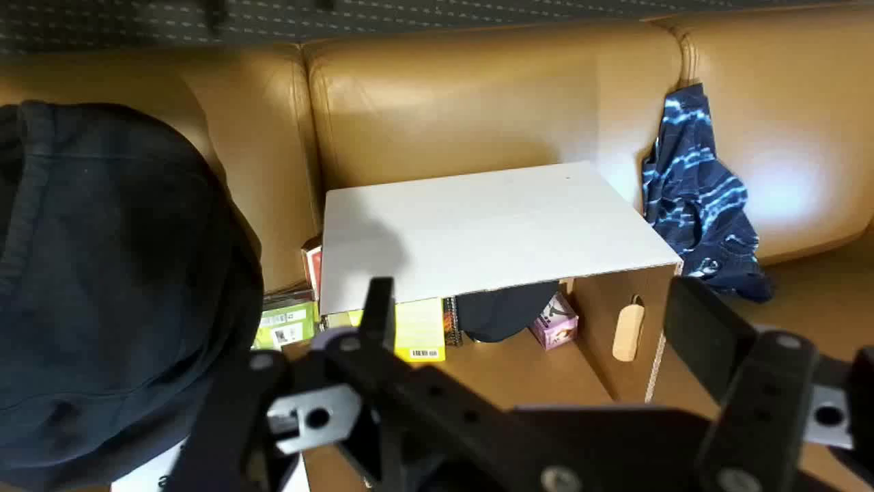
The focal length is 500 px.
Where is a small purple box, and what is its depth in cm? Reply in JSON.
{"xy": [556, 323], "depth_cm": 82.4}
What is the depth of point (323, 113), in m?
0.691
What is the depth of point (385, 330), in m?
0.128
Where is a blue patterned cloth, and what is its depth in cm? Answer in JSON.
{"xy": [703, 199], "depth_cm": 88.0}
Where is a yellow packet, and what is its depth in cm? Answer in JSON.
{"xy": [420, 328], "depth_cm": 76.2}
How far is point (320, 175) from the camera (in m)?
0.740
